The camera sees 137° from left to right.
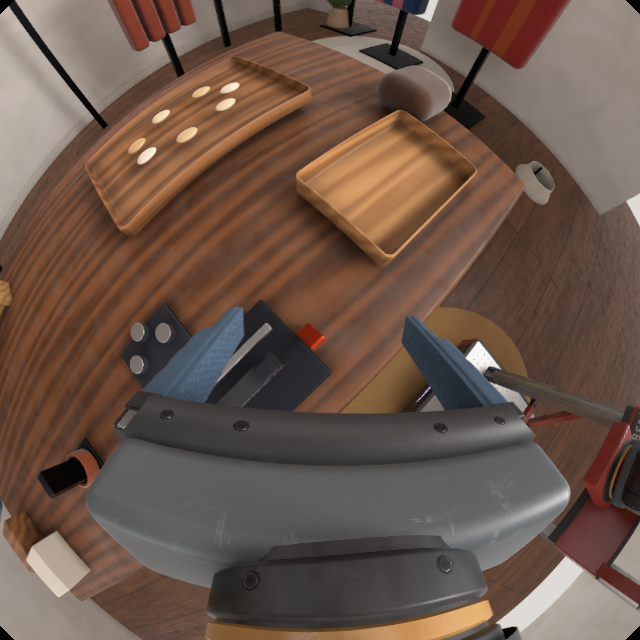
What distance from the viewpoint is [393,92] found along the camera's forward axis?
41.9 centimetres

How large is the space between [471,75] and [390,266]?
195.0 centimetres

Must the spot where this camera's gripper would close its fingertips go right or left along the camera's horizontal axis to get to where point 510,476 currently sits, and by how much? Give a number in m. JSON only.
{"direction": "right", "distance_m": 0.046}

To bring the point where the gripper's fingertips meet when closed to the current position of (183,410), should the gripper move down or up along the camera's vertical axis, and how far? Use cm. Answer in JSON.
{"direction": "down", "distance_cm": 2.3}

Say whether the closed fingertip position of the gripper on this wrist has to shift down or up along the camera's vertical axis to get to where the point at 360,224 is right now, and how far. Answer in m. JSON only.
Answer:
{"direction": "up", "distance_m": 0.173}

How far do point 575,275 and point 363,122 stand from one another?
1.995 meters

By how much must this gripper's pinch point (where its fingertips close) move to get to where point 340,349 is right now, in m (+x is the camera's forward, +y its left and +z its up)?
(0.218, -0.029, -0.043)

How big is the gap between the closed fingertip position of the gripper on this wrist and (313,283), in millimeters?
238

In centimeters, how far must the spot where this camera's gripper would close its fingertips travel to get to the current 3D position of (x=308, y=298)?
23.0

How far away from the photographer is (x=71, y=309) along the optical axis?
1.359 ft

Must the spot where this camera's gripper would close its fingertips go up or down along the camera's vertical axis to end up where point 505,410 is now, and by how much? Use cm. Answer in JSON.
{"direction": "down", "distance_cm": 2.8}

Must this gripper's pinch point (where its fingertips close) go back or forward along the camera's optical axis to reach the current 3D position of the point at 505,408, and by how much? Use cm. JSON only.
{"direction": "back", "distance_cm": 13.1}

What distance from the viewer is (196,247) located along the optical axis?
0.438 meters

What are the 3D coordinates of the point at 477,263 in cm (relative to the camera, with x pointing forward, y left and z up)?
(128.3, -87.6, 31.4)

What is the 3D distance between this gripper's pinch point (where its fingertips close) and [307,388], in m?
0.222

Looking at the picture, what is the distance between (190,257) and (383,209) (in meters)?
0.363

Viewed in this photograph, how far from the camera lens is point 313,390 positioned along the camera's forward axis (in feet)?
1.331

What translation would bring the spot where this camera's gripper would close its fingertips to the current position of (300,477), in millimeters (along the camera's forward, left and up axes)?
(-155, 8, -31)

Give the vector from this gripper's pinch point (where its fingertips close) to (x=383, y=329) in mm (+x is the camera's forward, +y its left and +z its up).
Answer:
(224, -101, -11)

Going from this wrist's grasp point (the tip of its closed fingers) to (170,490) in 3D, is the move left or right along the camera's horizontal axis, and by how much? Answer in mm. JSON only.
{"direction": "left", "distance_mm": 36}
